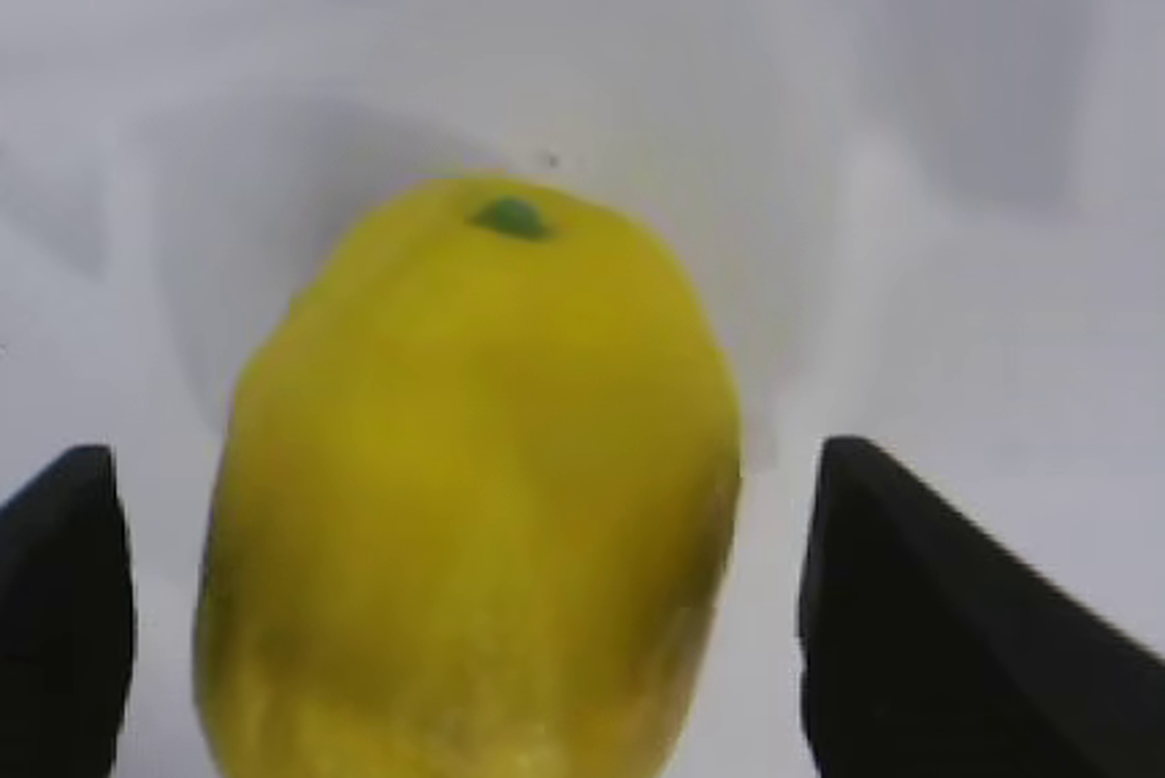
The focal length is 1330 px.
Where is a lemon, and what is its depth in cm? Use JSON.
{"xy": [464, 578], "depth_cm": 10.4}
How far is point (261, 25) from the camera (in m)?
0.145
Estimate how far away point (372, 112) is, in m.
0.144
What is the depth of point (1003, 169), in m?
0.126
